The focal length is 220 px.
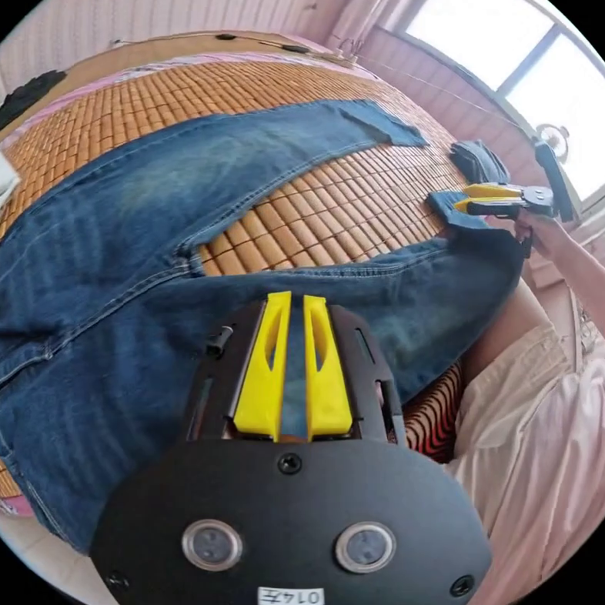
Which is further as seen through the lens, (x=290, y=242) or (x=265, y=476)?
(x=290, y=242)

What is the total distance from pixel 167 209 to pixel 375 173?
0.481m

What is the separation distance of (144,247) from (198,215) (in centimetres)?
9.6

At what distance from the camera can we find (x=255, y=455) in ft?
0.162

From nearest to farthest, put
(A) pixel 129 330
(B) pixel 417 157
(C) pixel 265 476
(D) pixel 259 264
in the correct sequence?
(C) pixel 265 476 → (A) pixel 129 330 → (D) pixel 259 264 → (B) pixel 417 157

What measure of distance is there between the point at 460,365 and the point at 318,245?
395 mm

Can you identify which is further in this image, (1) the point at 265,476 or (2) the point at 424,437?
(2) the point at 424,437

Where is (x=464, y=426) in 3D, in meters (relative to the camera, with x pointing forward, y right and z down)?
(0.309, 0.314, 0.243)

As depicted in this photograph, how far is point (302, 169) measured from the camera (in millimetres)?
391

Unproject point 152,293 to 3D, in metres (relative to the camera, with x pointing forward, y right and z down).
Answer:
(0.232, -0.188, -0.010)

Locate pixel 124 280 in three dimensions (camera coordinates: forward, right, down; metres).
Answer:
(0.227, -0.236, -0.027)

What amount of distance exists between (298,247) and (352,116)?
0.603 meters

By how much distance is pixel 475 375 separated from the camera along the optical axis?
34.8 centimetres

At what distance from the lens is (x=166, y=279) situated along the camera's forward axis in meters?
0.241

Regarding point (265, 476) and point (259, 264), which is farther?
point (259, 264)

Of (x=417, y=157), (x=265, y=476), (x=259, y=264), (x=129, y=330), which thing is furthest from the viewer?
(x=417, y=157)

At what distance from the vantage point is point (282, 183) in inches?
14.30

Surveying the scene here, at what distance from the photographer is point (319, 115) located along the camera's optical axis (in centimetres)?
51.1

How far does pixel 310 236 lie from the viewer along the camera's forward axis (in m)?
0.350

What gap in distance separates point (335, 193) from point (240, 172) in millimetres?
194

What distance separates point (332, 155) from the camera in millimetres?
443

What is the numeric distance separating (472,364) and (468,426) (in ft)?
0.435

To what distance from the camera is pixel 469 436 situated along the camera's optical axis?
285 mm
